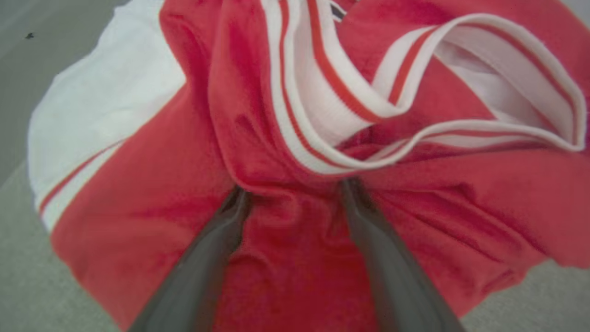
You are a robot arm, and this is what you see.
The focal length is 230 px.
What's the camera depth reading for the spot at pixel (488, 320)?
A) 22.7 cm B) 5.0 cm C) 10.6 cm D) 2.3 cm

C)

What's the camera depth reading for the spot at pixel (68, 317)?
A) 9.7 cm B) 19.8 cm C) 40.2 cm

A)

What's the camera depth reading for the spot at pixel (73, 315)?
A) 2.4 cm B) 4.8 cm C) 9.8 cm D) 19.8 cm

C)

What's the camera depth reading for the spot at pixel (85, 308)?
A) 5.8 cm B) 3.4 cm C) 2.0 cm D) 9.8 cm

D)

What's the camera depth reading for the spot at pixel (522, 314)?
A) 42.1 cm B) 5.5 cm C) 21.4 cm D) 10.8 cm

D)

